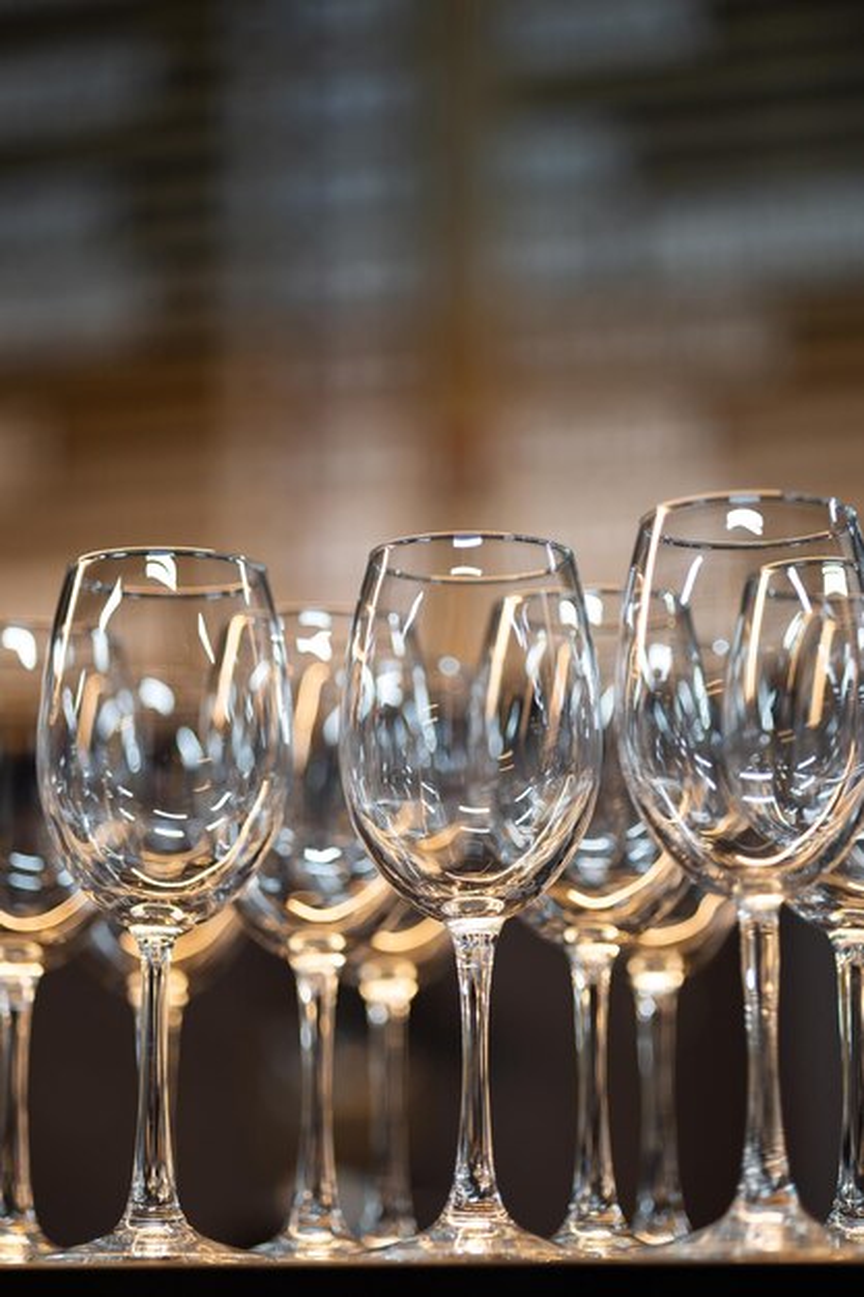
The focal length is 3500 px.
1. How wide does the hand have to open to take the transparent glass seen at column 473, row 782 in inches? Round it.
3
2. Estimate the actual length of the transparent glass seen at column 473, row 782. (Unit: inches) Round it.
8
3. How do the glass stem seen at column 154, row 1090 and the glass rim seen at column 744, row 500 compare in size? Which is bigger?
glass stem
4. Exceeds 0.91in in width: the glass stem seen at column 154, row 1090? (yes/no)
no
5. How far away does the glass stem seen at column 154, row 1090 sit from the point where this was shot in inches? Round it.
41
